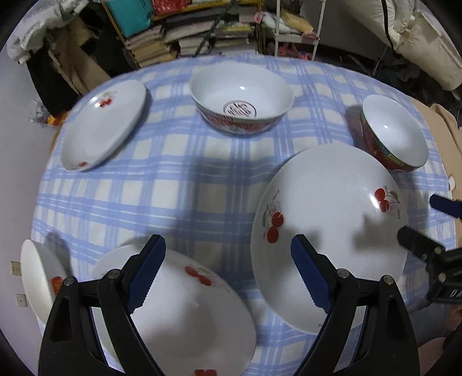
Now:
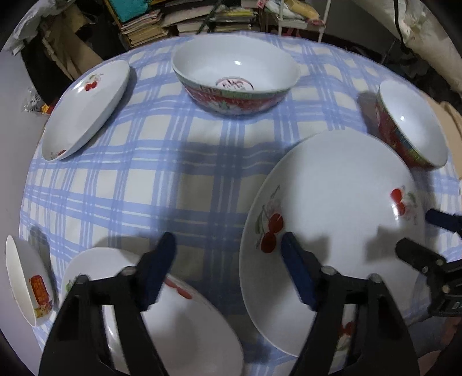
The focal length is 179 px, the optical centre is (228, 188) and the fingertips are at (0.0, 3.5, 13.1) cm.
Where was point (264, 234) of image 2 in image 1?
[268, 228]
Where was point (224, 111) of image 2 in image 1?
[233, 132]
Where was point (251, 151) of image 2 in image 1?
[256, 164]
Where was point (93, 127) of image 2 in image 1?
[116, 143]
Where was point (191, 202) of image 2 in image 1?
[209, 205]
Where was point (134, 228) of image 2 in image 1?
[161, 229]
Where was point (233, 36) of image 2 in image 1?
[237, 63]
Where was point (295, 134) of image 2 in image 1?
[291, 149]
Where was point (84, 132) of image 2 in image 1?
[108, 147]
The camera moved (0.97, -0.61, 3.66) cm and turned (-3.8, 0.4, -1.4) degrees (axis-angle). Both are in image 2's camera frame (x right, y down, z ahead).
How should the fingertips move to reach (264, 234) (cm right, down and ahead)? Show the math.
Match in image 1: (268, 228)
Lens distortion: small
Without the rotation = (268, 228) rotated by (3.8, -0.4, 1.4) degrees = (265, 217)
Parallax in y = 217 - 234 = -17 px
Pixels from centre = 217 - 188 = 29 px
Depth = (focal length * move down - pixels from centre * move ahead) / parallax = (179 * (-0.61) - 29 * 3.66) / (-17) = (-109.19 - 106.14) / (-17) = -215.33 / (-17) = 12.7 cm
Right of the camera = (x - centre x) * depth / focal length = (264 - 228) * 12.7 / 179 = 2.6 cm
Down from the camera = (y - centre y) * depth / focal length = (234 - 188) * 12.7 / 179 = 3.3 cm
From the fingertips = (right, down, depth) - fingertips = (2.6, 3.3, 12.7) - (0.0, 3.5, 13.1) = (2.6, -0.2, -0.4) cm
Between the fingers? maybe
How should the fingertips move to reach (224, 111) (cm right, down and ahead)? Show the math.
Match in image 1: (233, 132)
Lens distortion: too large to triangulate
Depth by eye ~ 13.6 cm
Right of the camera ~ -0.4 cm
Down from the camera ~ -6.3 cm
From the fingertips = (right, down, depth) - fingertips = (-0.4, -6.3, 13.6) - (0.0, 3.5, 13.1) = (-0.4, -9.8, 0.5) cm
Between the fingers? no
